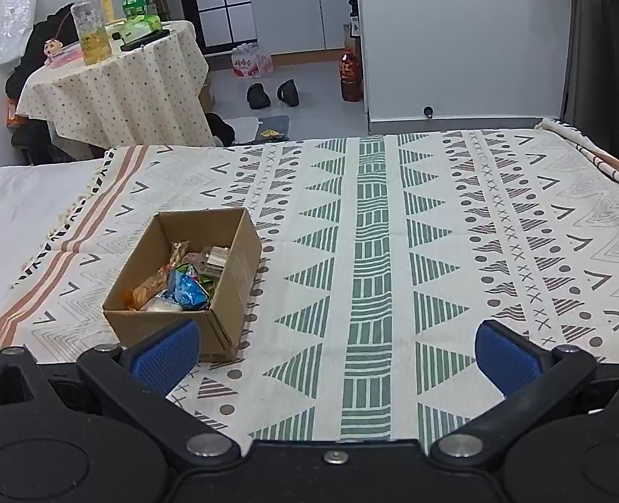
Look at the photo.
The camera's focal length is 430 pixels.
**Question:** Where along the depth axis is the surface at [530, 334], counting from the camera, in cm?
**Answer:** about 47.2 cm

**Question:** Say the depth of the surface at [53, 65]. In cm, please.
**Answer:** about 109.7 cm

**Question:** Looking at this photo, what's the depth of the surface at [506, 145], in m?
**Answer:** about 0.813 m

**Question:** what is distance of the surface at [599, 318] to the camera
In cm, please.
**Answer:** about 45.6 cm

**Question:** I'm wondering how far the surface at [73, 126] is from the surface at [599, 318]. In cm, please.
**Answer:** about 127.4 cm

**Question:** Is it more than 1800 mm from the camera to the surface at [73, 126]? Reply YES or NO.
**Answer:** NO

